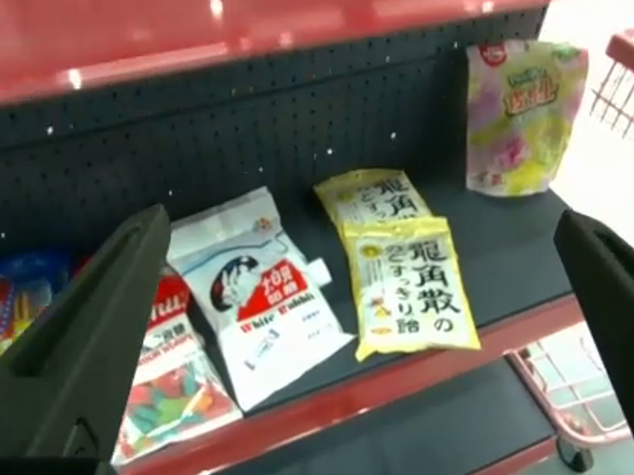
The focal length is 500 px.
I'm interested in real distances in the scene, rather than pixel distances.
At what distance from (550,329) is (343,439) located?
42.8 cm

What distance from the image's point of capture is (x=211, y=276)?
1.788 feet

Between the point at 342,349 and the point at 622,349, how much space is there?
44.3 cm

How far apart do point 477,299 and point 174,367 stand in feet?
1.135

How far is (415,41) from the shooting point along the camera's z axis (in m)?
0.615

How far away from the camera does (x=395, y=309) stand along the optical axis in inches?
21.38

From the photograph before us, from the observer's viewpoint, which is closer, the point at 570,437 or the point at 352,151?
the point at 352,151

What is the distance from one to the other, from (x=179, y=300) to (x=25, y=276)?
0.639ft

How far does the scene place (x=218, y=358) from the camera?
0.525 meters

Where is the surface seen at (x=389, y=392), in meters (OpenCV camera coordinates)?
(0.078, 0.168, 0.536)

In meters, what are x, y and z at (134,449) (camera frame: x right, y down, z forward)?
(-0.169, 0.197, 0.459)

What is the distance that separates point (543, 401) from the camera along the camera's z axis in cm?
87.9

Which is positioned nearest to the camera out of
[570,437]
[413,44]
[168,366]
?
[168,366]

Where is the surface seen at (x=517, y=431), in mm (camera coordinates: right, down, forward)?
(356, 347, 872)

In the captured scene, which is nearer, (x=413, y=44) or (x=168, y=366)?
(x=168, y=366)

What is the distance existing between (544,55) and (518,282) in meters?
0.294

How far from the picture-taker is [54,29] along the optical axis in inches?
7.44

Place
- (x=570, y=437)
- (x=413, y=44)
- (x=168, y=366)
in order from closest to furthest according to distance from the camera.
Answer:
(x=168, y=366) → (x=413, y=44) → (x=570, y=437)

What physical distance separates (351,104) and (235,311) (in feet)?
1.002

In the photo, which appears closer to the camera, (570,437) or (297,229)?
(297,229)

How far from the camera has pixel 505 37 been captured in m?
0.656

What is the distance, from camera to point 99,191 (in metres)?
0.592

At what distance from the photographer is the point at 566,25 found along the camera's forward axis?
0.663 m
